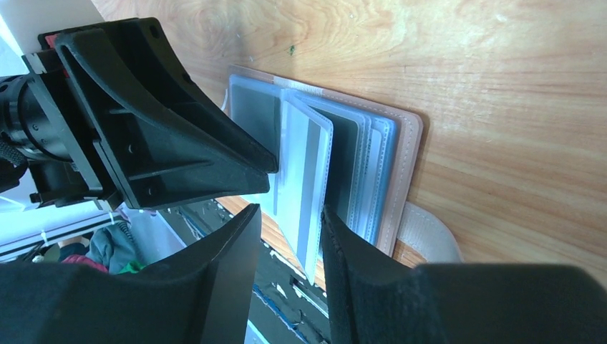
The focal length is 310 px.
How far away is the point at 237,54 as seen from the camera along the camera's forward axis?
0.221 m

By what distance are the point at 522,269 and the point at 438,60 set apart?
10.4 centimetres

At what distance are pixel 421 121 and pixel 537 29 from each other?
0.048 metres

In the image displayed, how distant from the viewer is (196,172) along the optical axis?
0.600 ft

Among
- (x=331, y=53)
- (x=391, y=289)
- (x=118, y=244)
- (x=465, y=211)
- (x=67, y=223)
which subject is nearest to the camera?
(x=391, y=289)

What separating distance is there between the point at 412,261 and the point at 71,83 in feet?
0.640

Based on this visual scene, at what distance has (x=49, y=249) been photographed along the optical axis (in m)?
0.761

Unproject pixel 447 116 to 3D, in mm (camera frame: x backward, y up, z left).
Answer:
(-121, 21, -58)

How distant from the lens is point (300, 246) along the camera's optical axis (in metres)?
0.187

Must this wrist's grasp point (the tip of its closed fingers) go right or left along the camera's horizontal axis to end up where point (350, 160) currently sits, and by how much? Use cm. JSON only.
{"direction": "right", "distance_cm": 3.0}

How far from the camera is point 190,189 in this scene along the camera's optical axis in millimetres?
191

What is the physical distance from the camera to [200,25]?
252mm

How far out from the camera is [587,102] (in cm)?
8.9

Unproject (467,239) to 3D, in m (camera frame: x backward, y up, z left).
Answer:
(-0.127, -0.029, -0.069)

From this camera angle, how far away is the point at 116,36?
17.1cm

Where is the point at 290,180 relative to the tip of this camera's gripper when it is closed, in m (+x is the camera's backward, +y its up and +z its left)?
(-0.038, 0.013, 0.000)

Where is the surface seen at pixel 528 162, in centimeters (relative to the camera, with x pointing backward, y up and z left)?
(-10.4, 0.3, -7.8)

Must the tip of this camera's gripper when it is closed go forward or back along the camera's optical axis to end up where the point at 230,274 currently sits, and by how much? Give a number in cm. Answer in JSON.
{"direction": "back", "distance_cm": 6.4}

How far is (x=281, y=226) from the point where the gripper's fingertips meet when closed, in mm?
64

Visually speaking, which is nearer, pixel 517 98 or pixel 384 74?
pixel 517 98

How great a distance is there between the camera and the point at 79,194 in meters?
0.198

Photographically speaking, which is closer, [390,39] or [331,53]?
[390,39]

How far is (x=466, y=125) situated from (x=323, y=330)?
0.184m

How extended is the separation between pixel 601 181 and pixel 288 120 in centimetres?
13.5

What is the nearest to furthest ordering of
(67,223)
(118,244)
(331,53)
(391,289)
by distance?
1. (391,289)
2. (331,53)
3. (67,223)
4. (118,244)

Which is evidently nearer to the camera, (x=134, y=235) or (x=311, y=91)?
(x=311, y=91)

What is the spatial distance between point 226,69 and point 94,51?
0.105 meters
